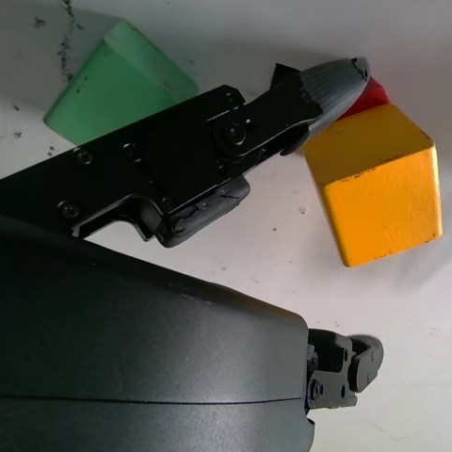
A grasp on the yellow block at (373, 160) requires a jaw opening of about 4.4 centimeters.
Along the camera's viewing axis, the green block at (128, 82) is 15.7 centimeters out.
